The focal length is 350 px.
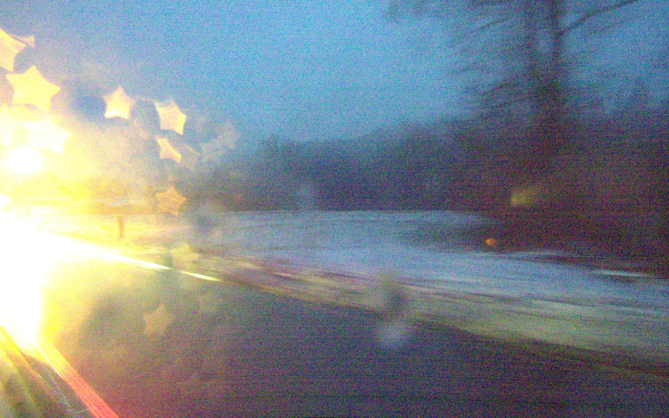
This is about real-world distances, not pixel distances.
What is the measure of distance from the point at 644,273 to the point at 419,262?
13.4ft

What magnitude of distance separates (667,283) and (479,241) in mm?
8473

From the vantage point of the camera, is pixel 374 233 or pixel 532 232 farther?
pixel 374 233

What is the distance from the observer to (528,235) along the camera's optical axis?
10793 mm

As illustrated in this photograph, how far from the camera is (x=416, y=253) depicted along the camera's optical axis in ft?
37.6

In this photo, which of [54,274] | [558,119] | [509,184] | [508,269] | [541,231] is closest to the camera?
[508,269]

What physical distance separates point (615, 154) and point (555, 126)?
572 centimetres

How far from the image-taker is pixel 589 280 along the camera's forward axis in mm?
6053

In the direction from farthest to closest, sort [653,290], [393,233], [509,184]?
[393,233], [509,184], [653,290]

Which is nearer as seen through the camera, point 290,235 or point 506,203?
point 506,203

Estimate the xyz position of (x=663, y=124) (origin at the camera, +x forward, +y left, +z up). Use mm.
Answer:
(8360, -8039, 1940)

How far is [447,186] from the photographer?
1340 centimetres

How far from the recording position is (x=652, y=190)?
28.1ft

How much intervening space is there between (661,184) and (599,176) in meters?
1.20

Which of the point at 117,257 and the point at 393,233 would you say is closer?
the point at 117,257

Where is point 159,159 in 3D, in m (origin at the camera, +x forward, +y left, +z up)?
(2.98, 1.46, 0.41)

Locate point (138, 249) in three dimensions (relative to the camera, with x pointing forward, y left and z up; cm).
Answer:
(1348, 742, -157)

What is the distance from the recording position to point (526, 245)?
414 inches

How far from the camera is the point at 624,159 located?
990 cm

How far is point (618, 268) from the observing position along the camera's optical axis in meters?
7.27

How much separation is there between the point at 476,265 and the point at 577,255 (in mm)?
2992

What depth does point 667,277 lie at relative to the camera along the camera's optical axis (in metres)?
5.43

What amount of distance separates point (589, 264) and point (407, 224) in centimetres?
1894
